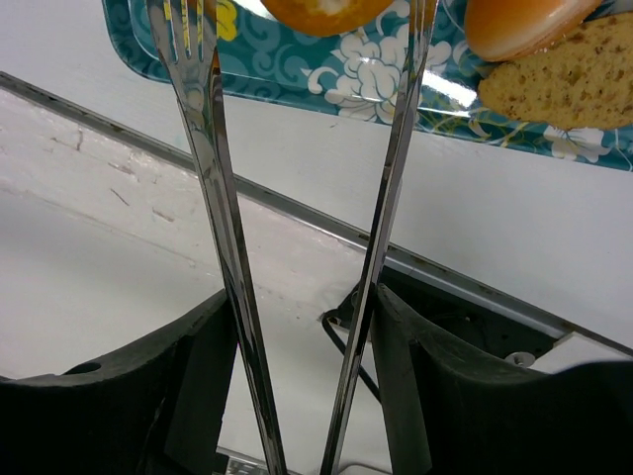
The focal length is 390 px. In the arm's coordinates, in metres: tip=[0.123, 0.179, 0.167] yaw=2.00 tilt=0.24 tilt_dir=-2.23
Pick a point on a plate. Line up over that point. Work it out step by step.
Plate: at (343, 74)
Spot straight below the gripper: (335, 138)
Offset right in the image ≈ 0.005 m
Offset up in the image ≈ 0.043 m
Image right, in the arm's axes = (cos(yaw), sin(yaw)) = (cos(2.00), sin(2.00)) = (-0.416, 0.909)
Image up, in the arm's axes = (-sin(yaw), cos(yaw)) = (-0.909, -0.416)
Move = offset right * image right + offset up * image up = 0.005 * (-0.416, 0.909) + 0.043 * (-0.909, -0.416) = (-0.041, -0.013) m
Target = tip + move = (0.123, 0.179) + (-0.041, -0.013) = (0.082, 0.166) m
Distance to move = sqrt((-0.041)^2 + (-0.013)^2) = 0.043 m
Lined up before moving (within 0.02 m)? 0.043 >= 0.02, so no
